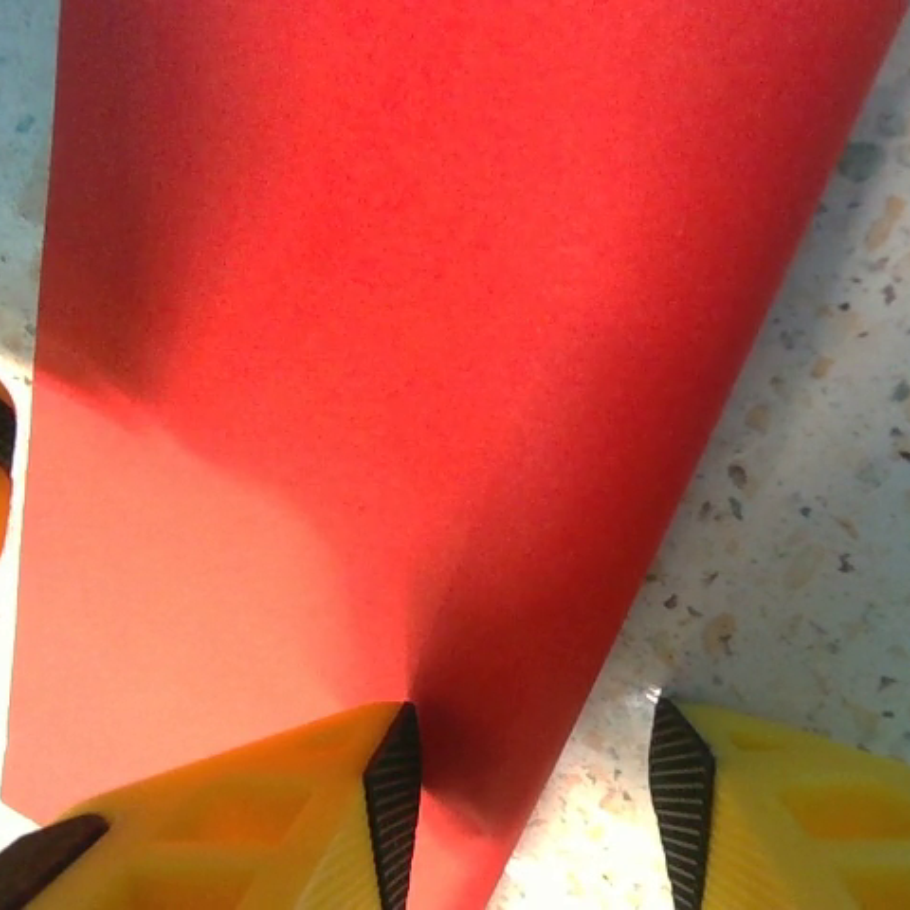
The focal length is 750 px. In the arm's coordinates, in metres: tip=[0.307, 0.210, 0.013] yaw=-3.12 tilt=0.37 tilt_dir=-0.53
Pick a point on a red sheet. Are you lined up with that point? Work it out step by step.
Red sheet: at (408, 283)
Where the gripper would land: (546, 723)
Error right in the image ~ -0.016 m
Error up in the image ~ 0.055 m
Image right, in the arm's axes = (cos(yaw), sin(yaw)) = (cos(-3.12), sin(-3.12)) = (-1.000, -0.022)
Image up, in the arm's axes = (-sin(yaw), cos(yaw)) = (0.022, -1.000)
Move = error right * image right + error up * image up = -0.016 * (-1.000, -0.022) + 0.055 * (0.022, -1.000) = (0.017, -0.055) m
Target = tip + move = (0.307, 0.210) + (0.017, -0.055) = (0.324, 0.155) m
Length of the move = sqrt(0.017**2 + (-0.055)**2) = 0.058 m
Lined up (within 0.02 m)? 0.058 >= 0.02, so no
